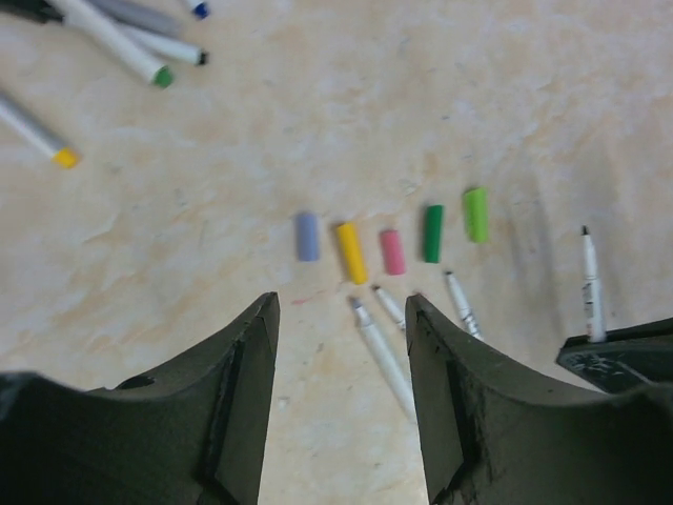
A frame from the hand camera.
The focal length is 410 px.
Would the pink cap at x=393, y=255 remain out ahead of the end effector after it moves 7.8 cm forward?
yes
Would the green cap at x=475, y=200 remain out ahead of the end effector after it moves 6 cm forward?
yes
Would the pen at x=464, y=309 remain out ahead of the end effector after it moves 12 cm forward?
no
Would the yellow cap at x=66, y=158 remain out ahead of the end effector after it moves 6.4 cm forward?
yes
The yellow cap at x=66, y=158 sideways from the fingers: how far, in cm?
14.8 cm left
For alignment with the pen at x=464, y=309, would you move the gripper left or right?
right
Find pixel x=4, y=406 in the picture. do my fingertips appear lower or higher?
higher
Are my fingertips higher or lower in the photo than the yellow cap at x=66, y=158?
lower
